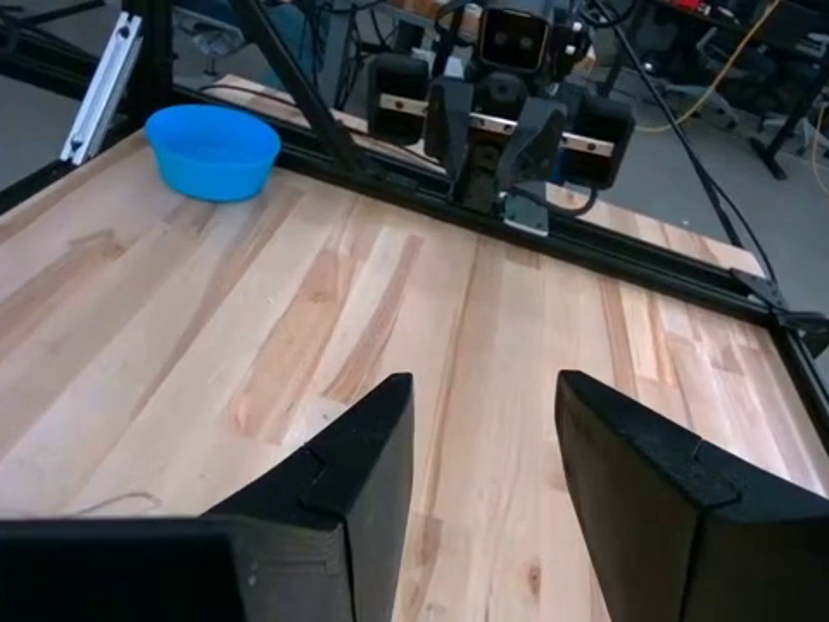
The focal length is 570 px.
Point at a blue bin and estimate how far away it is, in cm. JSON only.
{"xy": [215, 145], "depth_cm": 56.1}
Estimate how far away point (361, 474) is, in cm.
6.7
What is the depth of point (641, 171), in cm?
336.0
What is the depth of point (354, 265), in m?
0.51
